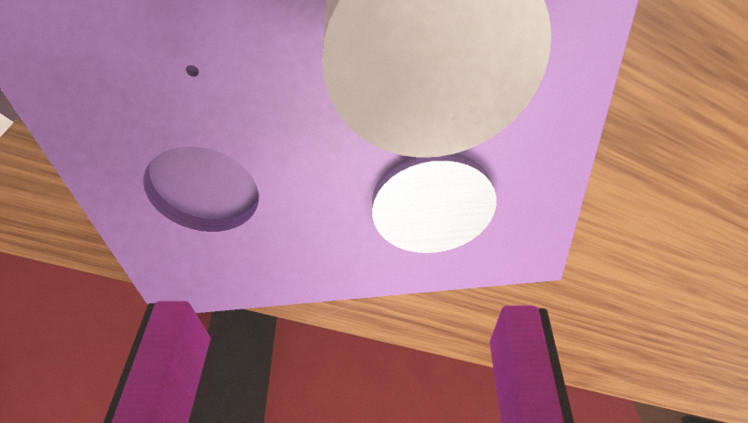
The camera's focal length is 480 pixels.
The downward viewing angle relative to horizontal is 47 degrees.
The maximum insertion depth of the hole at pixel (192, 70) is 3 millimeters.
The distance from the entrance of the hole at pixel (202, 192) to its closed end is 8 millimeters.
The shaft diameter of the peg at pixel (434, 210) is 52 millimeters.
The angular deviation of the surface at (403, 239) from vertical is 90 degrees.
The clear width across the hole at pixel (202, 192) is 46 millimeters.
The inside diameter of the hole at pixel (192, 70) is 4 millimeters.
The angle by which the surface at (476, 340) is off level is 0 degrees.
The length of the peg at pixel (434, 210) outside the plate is 6 millimeters.
